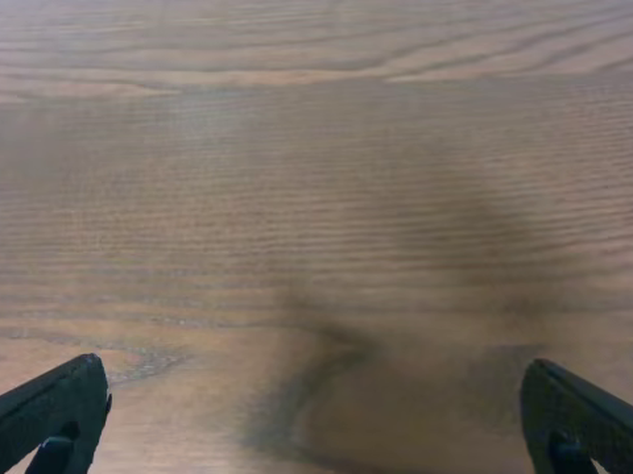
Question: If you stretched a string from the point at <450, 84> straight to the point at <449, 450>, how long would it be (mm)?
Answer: 217

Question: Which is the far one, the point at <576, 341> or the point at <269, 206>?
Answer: point at <269, 206>

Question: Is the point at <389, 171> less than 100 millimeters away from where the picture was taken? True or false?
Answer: false

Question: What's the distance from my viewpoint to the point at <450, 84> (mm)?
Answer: 279

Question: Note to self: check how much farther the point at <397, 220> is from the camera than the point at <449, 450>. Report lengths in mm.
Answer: 57

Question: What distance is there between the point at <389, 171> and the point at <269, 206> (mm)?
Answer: 71

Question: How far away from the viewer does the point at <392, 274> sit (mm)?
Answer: 210

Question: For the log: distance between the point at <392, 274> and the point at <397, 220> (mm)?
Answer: 32

